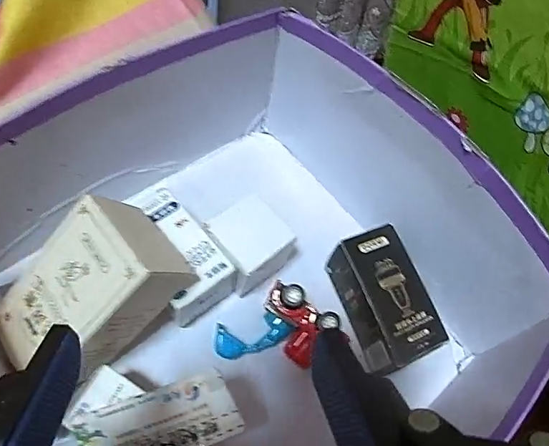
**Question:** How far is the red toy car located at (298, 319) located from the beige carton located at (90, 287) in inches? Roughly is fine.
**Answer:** 4 inches

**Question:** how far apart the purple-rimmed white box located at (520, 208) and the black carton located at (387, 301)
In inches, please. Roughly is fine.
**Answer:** 4 inches

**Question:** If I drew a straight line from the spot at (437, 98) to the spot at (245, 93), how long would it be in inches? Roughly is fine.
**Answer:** 13 inches

